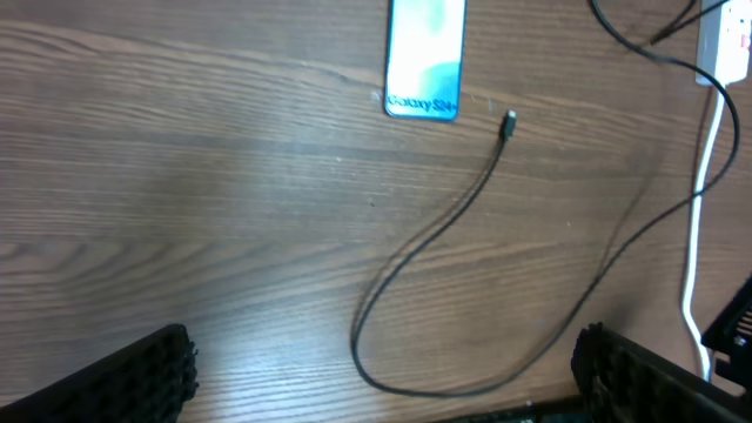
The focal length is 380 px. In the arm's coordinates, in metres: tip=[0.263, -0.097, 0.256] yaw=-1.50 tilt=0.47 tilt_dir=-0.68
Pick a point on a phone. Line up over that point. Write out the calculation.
Phone: at (427, 33)
Spot straight below the gripper: (279, 215)
Gap right in the image: about 0.134 m
Gap up in the image: about 0.169 m
Image right, in the arm's axes = (cos(yaw), sin(yaw)) = (cos(-1.50), sin(-1.50)) = (0.071, -0.997)
Image up, in the arm's axes = (-sin(yaw), cos(yaw)) = (0.997, 0.071)
Move = gap right * image right + gap up * image up = 0.134 * (0.071, -0.997) + 0.169 * (0.997, 0.071) = (0.178, -0.122) m
New position = tip + move = (0.263, -0.097) + (0.178, -0.122) = (0.441, -0.219) m
Distance to move = sqrt(0.178^2 + (-0.122)^2) = 0.216 m
Lined up to begin with (within 0.02 m)? 0.216 >= 0.02, so no
